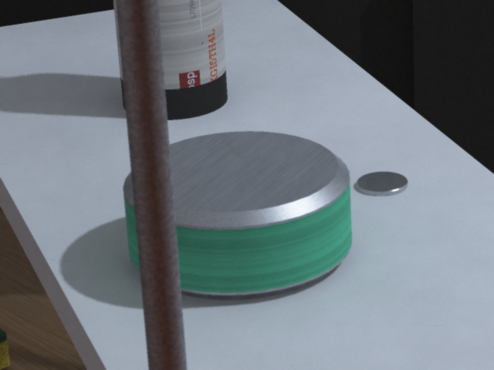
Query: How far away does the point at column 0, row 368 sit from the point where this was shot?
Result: approximately 1.189 meters
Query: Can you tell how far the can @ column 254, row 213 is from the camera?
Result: approximately 0.623 meters
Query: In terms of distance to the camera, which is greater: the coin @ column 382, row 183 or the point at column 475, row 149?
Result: the point at column 475, row 149
